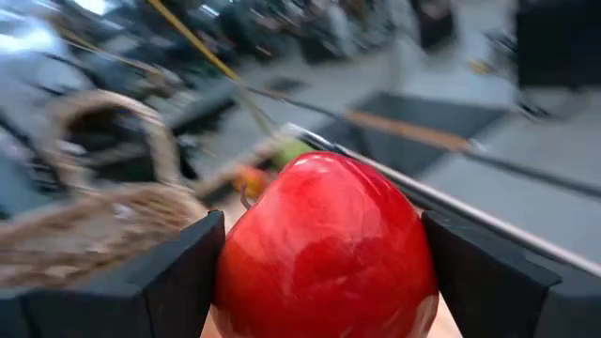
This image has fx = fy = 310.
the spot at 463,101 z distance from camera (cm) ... 237
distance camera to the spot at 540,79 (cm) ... 198
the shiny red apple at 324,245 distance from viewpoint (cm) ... 8
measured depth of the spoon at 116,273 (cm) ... Not in frame.
